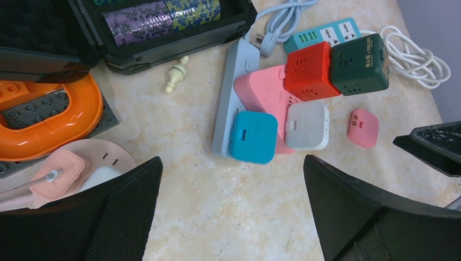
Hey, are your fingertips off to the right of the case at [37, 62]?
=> yes
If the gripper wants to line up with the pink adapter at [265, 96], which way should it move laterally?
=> right
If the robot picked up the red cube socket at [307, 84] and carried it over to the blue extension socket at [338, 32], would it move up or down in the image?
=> up
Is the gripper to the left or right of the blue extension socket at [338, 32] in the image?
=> left
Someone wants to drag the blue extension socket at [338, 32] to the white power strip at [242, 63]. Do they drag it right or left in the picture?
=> left
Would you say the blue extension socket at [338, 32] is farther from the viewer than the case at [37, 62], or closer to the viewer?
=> farther
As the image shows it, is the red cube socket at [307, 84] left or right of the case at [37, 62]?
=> right
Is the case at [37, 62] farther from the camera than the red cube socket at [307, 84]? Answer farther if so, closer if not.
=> closer
